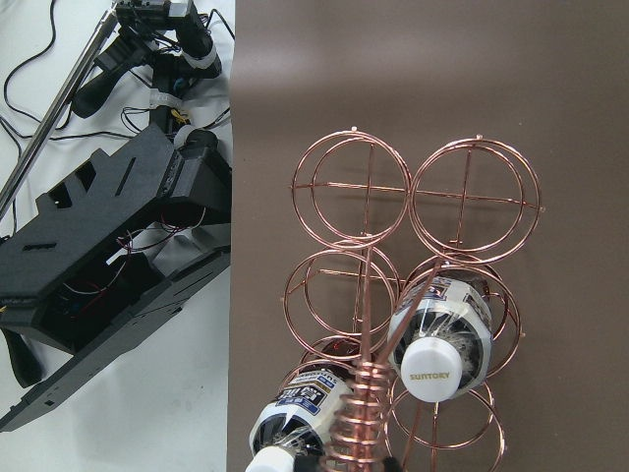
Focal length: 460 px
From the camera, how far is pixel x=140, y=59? 56 centimetres
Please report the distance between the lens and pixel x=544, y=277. 42 centimetres
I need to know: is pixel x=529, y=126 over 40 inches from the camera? nope
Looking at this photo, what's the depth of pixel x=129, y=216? 47 centimetres
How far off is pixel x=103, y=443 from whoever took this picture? 66 centimetres
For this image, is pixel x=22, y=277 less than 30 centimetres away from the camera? nope
